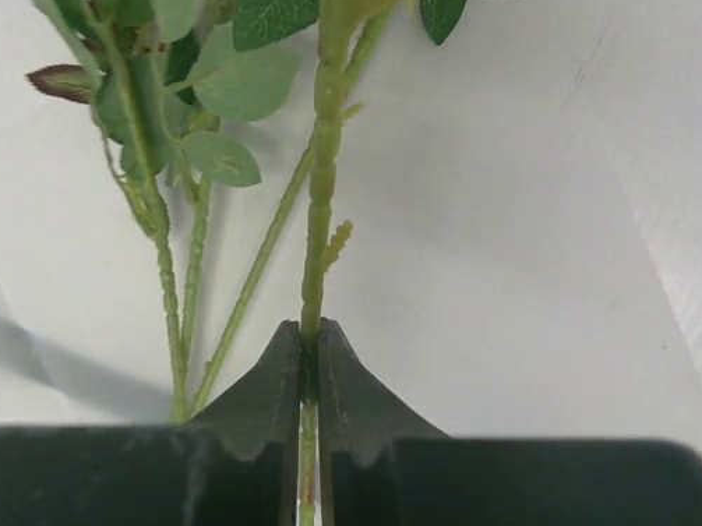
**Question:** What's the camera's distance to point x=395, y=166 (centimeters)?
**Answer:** 21.3 centimeters.

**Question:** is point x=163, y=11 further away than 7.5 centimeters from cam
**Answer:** Yes.

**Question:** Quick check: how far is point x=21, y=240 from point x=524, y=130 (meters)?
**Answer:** 0.226 meters.

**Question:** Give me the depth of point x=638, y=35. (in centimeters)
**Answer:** 19.0 centimeters.

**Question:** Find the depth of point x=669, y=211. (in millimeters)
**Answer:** 200 millimeters.

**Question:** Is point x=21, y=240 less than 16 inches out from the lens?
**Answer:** Yes.

